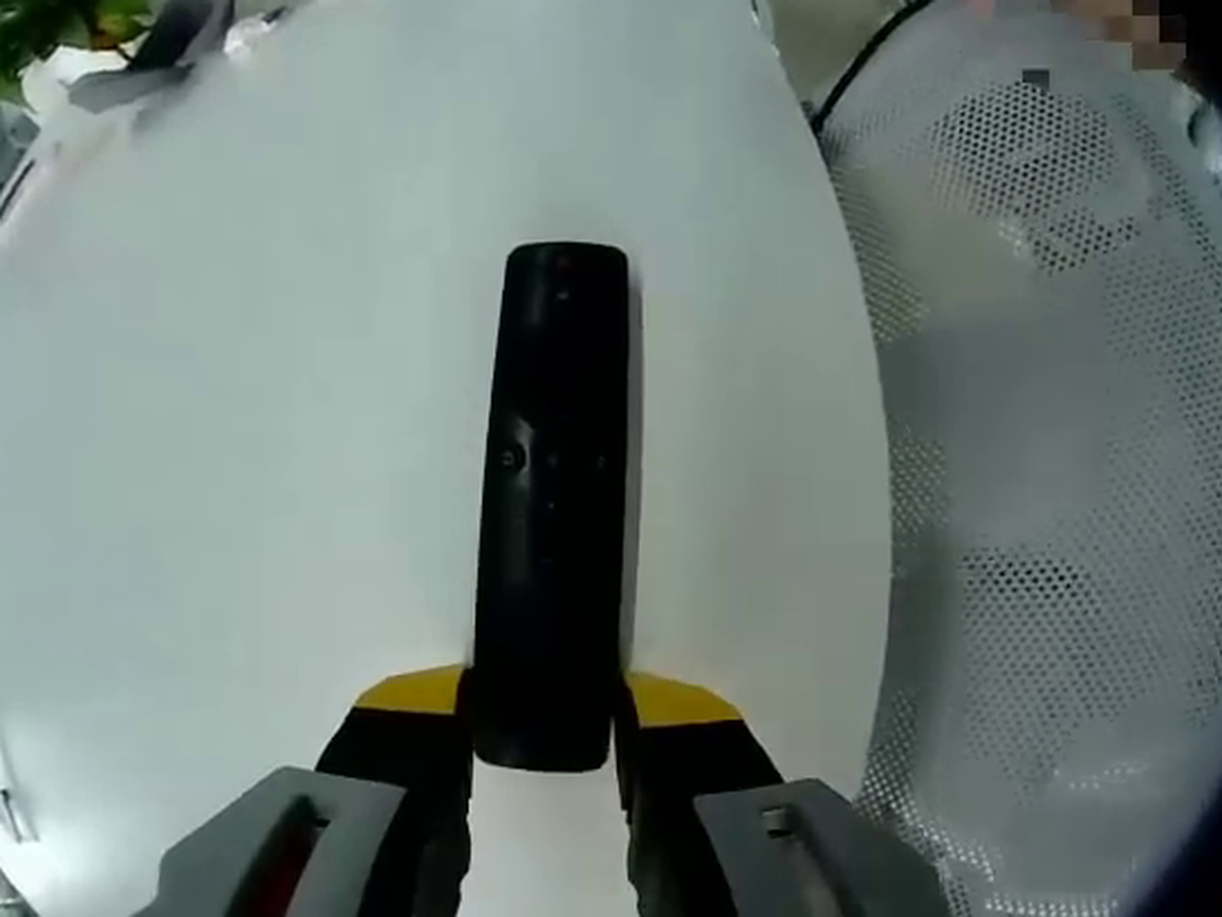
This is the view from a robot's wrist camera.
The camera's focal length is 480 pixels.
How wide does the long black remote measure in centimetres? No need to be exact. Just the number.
4
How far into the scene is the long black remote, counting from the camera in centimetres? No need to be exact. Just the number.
11
